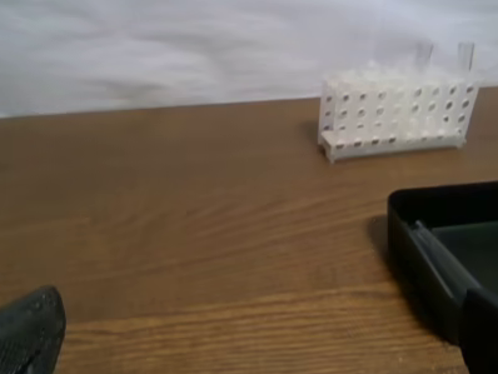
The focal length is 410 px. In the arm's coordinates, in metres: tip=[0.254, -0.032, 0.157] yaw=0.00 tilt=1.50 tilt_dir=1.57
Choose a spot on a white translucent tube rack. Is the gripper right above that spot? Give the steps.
White translucent tube rack: at (393, 108)
Going straight down, the gripper lands: below the picture
Gap right in the picture ~ 0.130 m
Gap up in the picture ~ 0.371 m
Picture right, in the arm's axes = (cos(yaw), sin(yaw)) = (cos(0.00), sin(0.00)) = (1.000, 0.000)
Picture up, in the arm's axes = (-sin(yaw), cos(yaw)) = (0.000, 1.000)
Move = gap right * picture right + gap up * picture up = 0.130 * (1.000, 0.000) + 0.371 * (0.000, 1.000) = (0.130, 0.371) m
Target = tip + move = (0.254, -0.032) + (0.130, 0.371) = (0.384, 0.339) m
Distance to move = sqrt(0.130**2 + 0.371**2) = 0.393 m
Lined up (within 0.02 m)? 0.393 >= 0.02, so no
